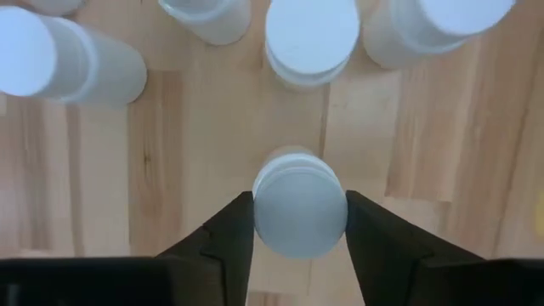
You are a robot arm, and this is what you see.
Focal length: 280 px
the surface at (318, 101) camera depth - 178 mm
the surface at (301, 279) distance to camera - 202 mm
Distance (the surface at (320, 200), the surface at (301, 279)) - 126 mm
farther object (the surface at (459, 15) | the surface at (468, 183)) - The surface at (468, 183)
